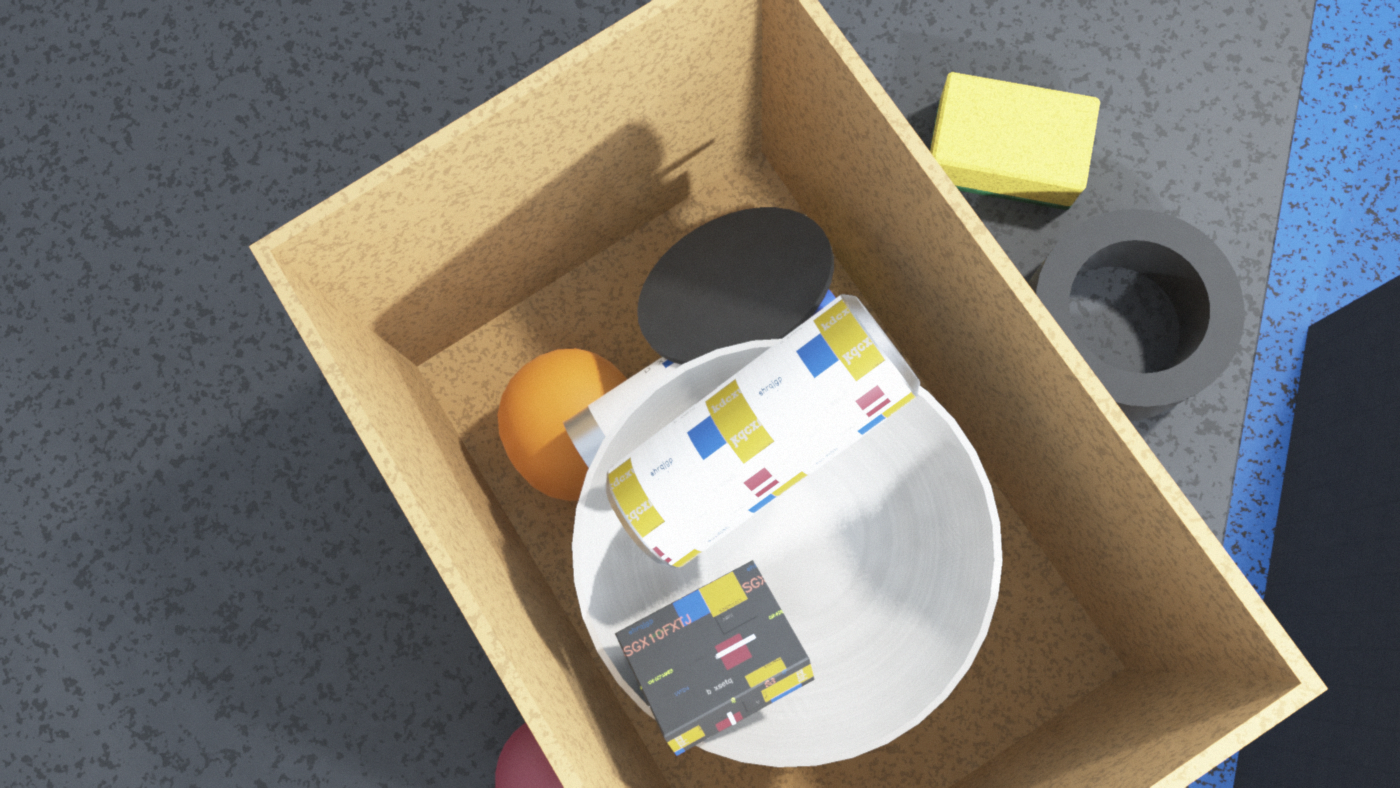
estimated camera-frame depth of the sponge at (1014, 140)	26.8 inches
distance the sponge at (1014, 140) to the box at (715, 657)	14.2 inches
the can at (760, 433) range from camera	18.7 inches
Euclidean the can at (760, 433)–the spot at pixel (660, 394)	2.9 inches
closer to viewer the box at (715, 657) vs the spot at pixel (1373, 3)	the box at (715, 657)
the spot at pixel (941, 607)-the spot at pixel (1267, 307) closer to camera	the spot at pixel (941, 607)
